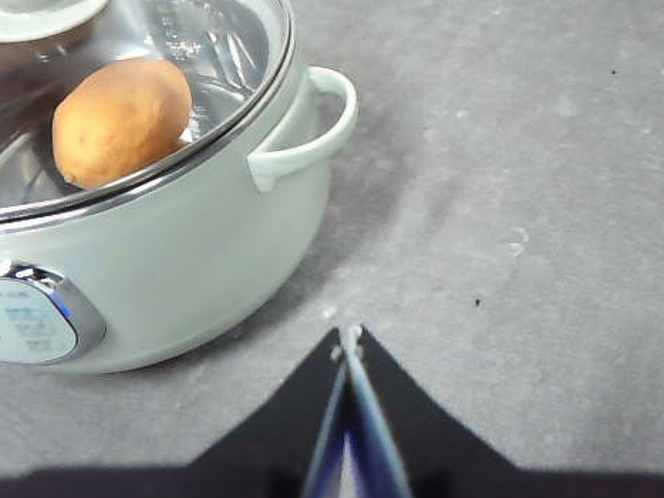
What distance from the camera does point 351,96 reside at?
0.31m

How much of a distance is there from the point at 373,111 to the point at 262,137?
20.6 centimetres

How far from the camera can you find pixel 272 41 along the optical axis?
0.33 metres

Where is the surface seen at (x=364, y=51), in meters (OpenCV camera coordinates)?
(0.028, -0.167, 0.535)

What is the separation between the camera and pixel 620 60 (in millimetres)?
483

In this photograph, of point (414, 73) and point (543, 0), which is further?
point (543, 0)

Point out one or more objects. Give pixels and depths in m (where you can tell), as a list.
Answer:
- glass lid (80, 80)
- potato (120, 121): 0.359 m

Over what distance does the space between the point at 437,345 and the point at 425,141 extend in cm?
16.6

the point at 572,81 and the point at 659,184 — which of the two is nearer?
the point at 659,184

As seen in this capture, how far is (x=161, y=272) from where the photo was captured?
0.30 metres

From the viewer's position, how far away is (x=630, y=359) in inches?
13.13

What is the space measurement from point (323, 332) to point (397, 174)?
13.2cm

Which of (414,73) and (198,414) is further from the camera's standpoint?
(414,73)

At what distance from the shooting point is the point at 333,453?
0.11 metres

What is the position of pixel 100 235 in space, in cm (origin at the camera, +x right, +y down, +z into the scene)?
(-9.6, -0.6, 27.0)

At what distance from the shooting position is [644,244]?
0.38m

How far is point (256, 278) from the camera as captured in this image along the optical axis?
338 millimetres

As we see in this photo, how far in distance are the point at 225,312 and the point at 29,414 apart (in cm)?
12.6
